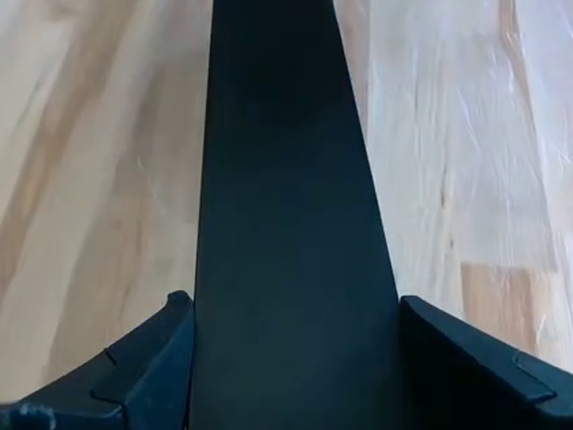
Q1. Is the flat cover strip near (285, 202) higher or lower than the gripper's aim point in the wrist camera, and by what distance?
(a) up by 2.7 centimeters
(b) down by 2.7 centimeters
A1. a

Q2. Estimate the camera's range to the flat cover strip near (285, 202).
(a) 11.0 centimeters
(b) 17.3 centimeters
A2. a

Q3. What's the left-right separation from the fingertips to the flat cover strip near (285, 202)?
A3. Left by 0.4 centimeters

